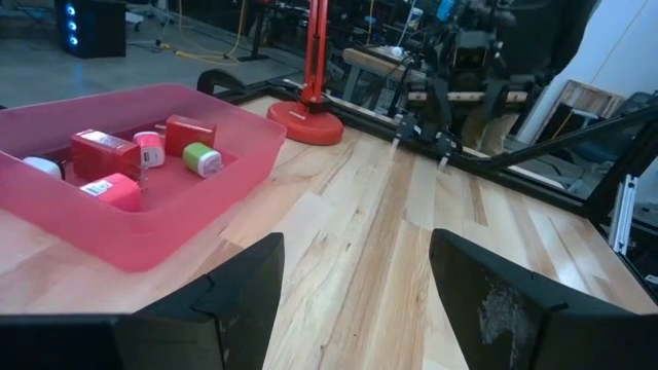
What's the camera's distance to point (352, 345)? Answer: 26.9cm
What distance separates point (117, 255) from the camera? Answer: 25.5cm
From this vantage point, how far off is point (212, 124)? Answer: 42.9cm
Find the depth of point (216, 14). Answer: 553.8cm
